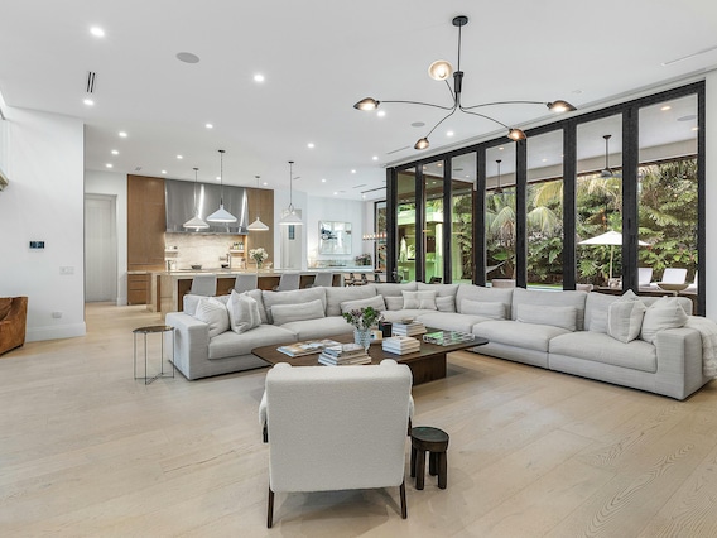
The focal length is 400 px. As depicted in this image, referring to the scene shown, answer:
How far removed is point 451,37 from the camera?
3.89 m

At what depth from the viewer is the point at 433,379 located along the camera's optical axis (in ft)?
13.4

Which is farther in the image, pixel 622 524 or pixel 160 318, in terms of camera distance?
pixel 160 318

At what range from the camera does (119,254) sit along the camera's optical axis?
9.98 m

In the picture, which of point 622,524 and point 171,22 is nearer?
point 622,524

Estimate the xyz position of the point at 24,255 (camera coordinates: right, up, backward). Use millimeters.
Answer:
(-4860, 193, -5946)

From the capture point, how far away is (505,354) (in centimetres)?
476

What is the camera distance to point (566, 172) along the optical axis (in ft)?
19.4

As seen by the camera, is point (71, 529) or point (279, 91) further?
point (279, 91)

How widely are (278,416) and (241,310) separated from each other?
2872mm

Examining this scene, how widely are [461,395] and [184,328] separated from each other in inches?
108

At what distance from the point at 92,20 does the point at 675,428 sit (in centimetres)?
584

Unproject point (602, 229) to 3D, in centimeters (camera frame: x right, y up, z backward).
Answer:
(359, 58, -591)

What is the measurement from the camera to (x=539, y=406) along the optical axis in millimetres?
3374

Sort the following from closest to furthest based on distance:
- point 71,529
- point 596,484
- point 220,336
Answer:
1. point 71,529
2. point 596,484
3. point 220,336

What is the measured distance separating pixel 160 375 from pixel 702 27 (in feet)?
20.4

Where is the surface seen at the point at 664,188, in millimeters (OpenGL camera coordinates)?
(4124, 1080, -5413)

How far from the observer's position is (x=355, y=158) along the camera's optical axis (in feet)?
28.6

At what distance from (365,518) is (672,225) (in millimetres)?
5608

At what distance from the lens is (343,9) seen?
3.48m

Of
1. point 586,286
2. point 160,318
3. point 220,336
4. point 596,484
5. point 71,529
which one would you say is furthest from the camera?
point 160,318

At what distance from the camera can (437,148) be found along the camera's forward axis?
783 cm

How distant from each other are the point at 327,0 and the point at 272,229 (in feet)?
30.4
